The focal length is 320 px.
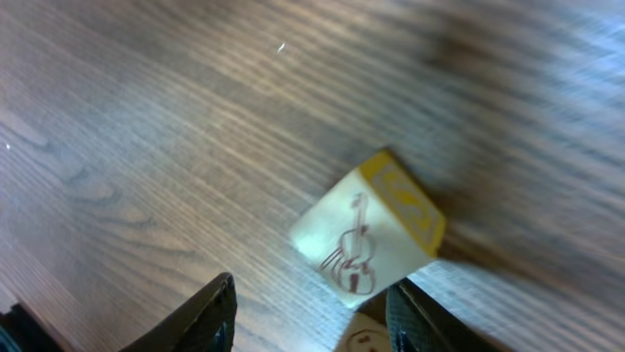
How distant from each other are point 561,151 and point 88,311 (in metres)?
0.307

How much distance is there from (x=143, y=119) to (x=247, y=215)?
0.241ft

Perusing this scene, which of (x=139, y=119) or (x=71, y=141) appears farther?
(x=71, y=141)

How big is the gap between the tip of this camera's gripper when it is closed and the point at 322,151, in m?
0.048

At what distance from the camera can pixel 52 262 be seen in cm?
25.1

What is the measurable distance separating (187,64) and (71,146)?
116mm

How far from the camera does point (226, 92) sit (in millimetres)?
128

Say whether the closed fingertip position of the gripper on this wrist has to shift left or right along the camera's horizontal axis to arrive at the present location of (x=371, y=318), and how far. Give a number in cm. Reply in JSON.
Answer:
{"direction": "right", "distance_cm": 2.4}

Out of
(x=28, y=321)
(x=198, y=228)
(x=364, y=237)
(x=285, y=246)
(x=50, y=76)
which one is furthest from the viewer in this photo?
(x=28, y=321)

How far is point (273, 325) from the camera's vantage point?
14.9 cm

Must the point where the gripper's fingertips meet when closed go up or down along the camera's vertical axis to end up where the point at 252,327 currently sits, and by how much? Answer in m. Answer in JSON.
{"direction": "down", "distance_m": 0.041}

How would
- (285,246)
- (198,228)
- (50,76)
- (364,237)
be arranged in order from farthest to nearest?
(50,76), (198,228), (285,246), (364,237)

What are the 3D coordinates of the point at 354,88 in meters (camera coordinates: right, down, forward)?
(0.015, -0.028, 0.104)

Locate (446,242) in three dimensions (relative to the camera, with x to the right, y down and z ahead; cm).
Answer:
(4.4, 2.2, 10.2)

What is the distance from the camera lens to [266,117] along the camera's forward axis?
123 mm

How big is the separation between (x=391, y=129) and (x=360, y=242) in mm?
39

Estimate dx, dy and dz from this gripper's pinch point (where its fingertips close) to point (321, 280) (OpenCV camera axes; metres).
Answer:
(0.005, 0.008, 0.035)

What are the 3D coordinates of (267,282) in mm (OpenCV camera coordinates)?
(-19, 49, 144)

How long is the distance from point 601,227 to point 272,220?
10.6 centimetres

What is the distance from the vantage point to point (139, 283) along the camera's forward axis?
197mm

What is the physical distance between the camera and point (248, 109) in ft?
0.411

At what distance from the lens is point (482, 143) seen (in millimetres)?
91

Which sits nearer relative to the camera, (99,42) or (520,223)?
(520,223)

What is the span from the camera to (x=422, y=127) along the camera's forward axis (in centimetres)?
9.7

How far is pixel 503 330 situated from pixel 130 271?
201mm

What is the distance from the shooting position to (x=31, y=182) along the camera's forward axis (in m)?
0.232

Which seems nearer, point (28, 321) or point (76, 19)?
point (76, 19)
